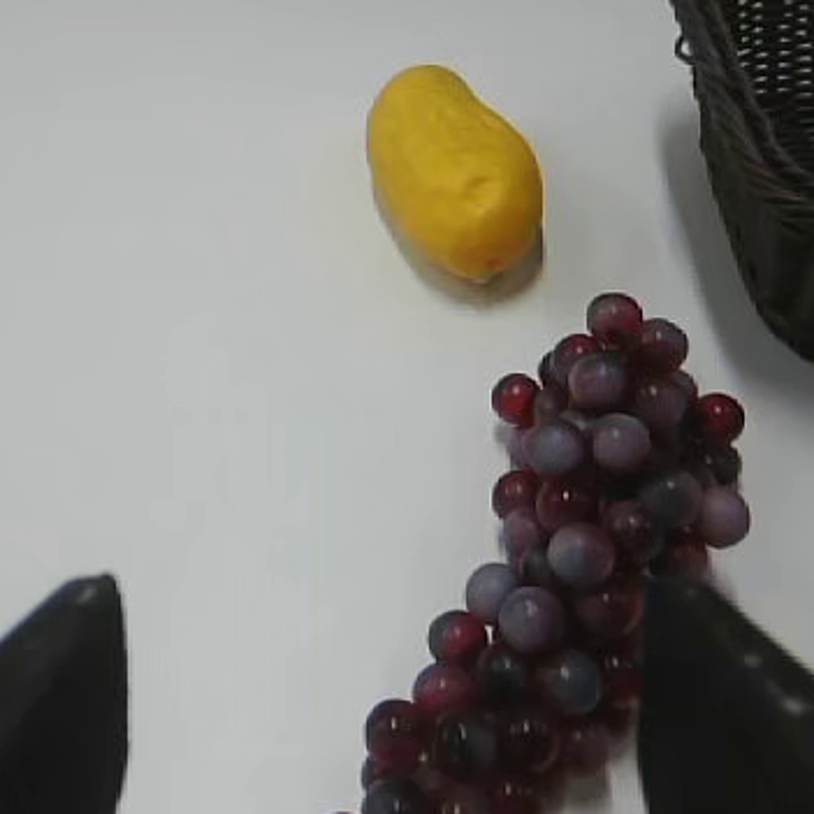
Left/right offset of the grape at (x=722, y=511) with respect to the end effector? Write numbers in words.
right: four inches
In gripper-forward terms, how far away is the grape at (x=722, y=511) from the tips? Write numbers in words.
eight inches
